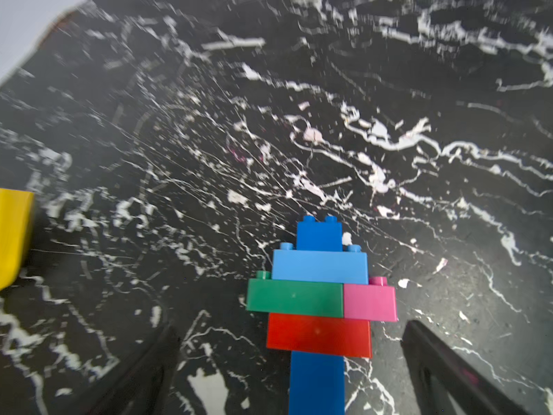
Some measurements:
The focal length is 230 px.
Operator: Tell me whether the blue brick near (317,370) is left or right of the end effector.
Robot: right
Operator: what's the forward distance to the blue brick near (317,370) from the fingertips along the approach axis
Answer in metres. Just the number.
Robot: 0.018
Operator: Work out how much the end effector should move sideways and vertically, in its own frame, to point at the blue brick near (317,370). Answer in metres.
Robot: right: 0.014; down: 0.057
